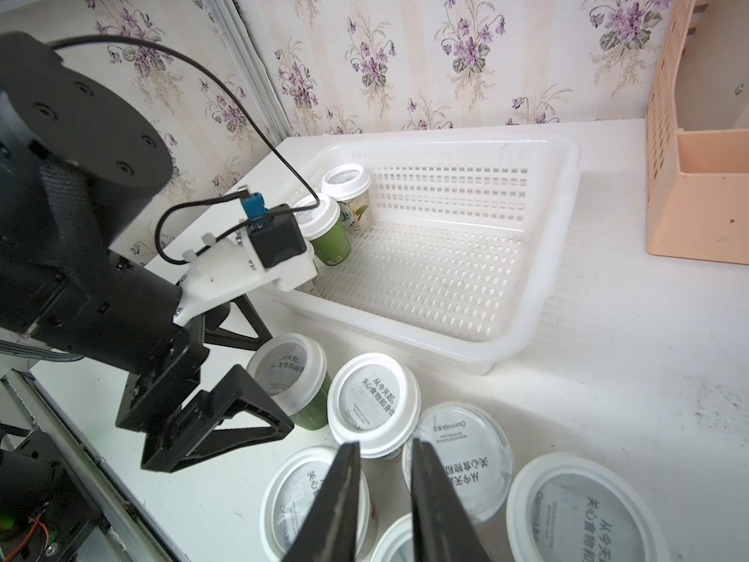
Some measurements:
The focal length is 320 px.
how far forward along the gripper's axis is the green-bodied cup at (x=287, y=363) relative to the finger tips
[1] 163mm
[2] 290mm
[1]
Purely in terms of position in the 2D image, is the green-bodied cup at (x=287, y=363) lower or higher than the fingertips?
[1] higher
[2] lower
[1]
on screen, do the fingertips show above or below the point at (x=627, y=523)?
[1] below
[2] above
[2]
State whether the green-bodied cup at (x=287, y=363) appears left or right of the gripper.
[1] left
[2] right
[1]
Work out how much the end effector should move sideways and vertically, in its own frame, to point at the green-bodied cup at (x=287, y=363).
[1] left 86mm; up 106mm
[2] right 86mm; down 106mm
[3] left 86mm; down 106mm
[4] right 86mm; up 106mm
[3]
